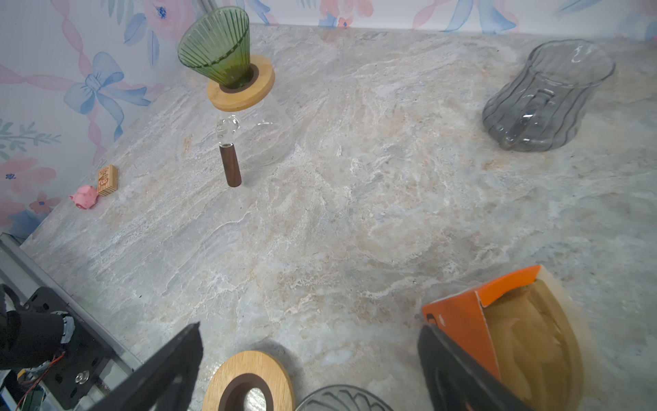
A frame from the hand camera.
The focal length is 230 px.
The planar move that aligns the end effector with the round wooden collar at (229, 100) is 4.2 inches left and 2.6 inches up.
The fingertips would draw even with the round wooden collar at (229, 100) after a forward move of 10.9 inches.
